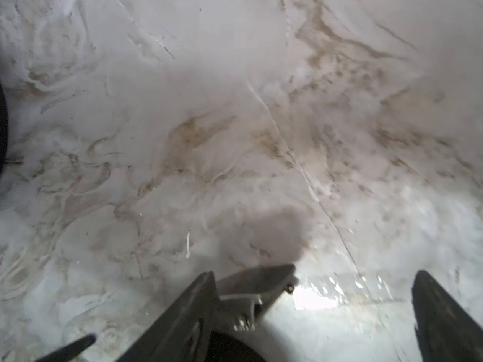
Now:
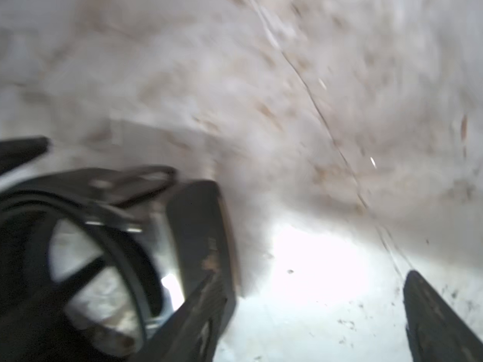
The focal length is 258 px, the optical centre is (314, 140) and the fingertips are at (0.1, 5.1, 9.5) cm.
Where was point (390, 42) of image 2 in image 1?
[401, 207]
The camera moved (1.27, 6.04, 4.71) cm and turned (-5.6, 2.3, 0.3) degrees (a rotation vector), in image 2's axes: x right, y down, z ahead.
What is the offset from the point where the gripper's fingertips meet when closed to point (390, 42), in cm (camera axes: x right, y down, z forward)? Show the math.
In image 1: (401, 207)
Lens distortion: small, but non-square pixels can throw off triangulation
Depth ≈ 11.0 cm
Right of the camera ≈ 3.3 cm
Down from the camera ≈ -3.9 cm
Offset = (right, down, depth) − fingertips = (3.3, -3.9, 11.0) − (0.1, 5.1, 9.5) = (3.2, -9.0, 1.5) cm
Between the fingers? no
